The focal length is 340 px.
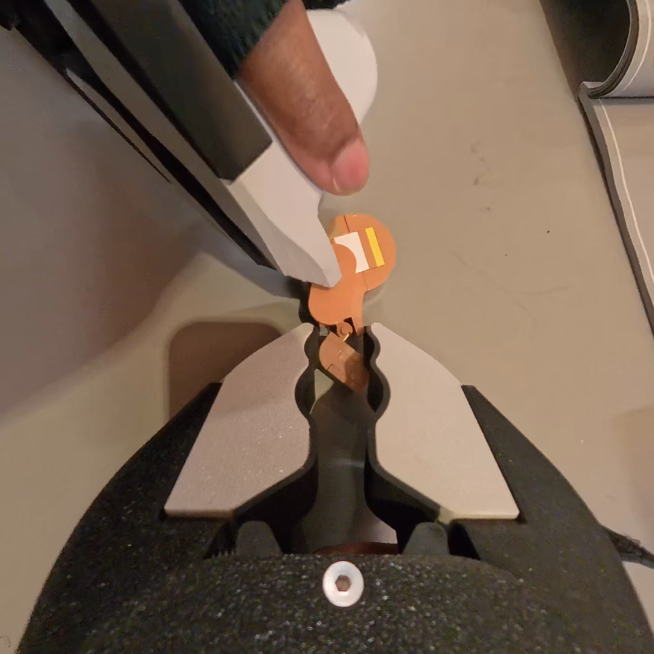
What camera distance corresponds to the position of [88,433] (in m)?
0.132

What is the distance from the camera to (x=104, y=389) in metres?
0.137

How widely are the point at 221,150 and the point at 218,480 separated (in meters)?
0.070

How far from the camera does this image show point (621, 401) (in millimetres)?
154

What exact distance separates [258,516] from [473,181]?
0.187 m

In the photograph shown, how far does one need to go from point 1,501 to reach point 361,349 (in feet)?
0.476

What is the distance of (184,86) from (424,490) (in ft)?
0.296

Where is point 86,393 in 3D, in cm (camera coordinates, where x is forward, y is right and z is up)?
(13.6, -9.4, -2.7)

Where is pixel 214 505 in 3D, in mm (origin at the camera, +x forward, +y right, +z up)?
(62, -21, -34)

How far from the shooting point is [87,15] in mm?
61

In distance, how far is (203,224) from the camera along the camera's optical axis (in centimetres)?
16.0

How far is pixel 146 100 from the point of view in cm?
7.4

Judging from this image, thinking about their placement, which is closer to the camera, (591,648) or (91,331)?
(591,648)

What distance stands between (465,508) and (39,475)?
150 mm

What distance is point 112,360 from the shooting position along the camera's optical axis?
0.460 feet

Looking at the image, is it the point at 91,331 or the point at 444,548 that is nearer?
the point at 444,548

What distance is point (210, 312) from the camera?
149 millimetres

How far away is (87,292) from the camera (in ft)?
0.482

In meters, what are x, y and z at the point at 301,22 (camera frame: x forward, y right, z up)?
(0.074, -0.005, 0.061)

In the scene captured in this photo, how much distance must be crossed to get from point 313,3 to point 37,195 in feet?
0.463
